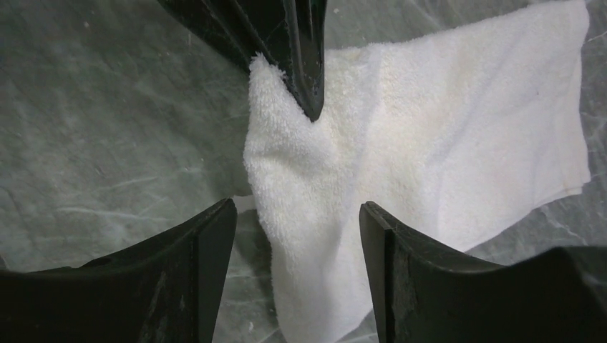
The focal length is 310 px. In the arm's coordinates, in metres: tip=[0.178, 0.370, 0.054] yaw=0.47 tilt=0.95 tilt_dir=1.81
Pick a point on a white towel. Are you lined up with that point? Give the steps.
White towel: pixel (443, 138)
Going straight down, the gripper lands at: (295, 208)
Error right in the image ≈ 0.110 m
Error up in the image ≈ 0.043 m
Image right, in the arm's axes = (cos(yaw), sin(yaw)) = (cos(0.47), sin(0.47)) = (0.892, 0.453)
Image up, in the arm's axes = (-sin(yaw), cos(yaw)) = (-0.453, 0.892)
Move = error right * image right + error up * image up = 0.110 * (0.892, 0.453) + 0.043 * (-0.453, 0.892) = (0.079, 0.088) m
New position = tip + move = (0.178, 0.370) + (0.079, 0.088) = (0.257, 0.458) m
Length of the move = sqrt(0.079^2 + 0.088^2) = 0.118 m
Lined up (within 0.02 m)? 0.118 >= 0.02, so no
